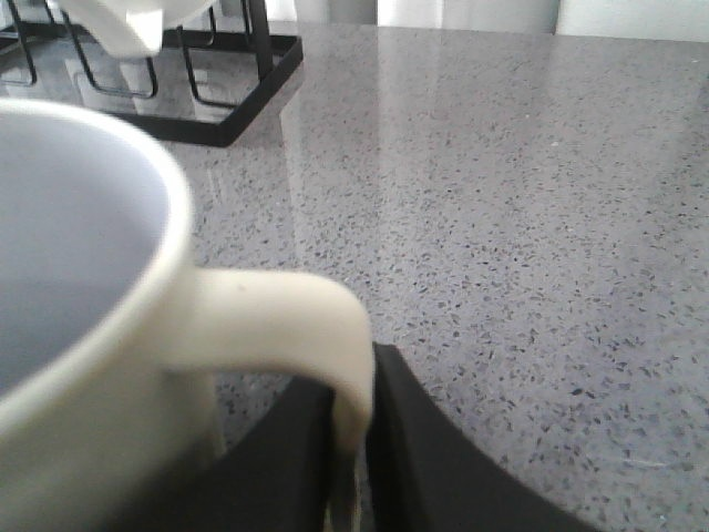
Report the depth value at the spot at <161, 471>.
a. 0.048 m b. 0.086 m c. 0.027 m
b
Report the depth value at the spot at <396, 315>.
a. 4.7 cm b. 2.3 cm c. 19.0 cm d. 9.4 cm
c
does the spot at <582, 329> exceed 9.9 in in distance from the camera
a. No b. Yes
a
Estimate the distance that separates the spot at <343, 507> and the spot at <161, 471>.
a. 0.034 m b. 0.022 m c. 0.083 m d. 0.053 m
a
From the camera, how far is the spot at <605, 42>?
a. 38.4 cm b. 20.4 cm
a
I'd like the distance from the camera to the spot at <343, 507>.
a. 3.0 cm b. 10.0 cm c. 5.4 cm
b
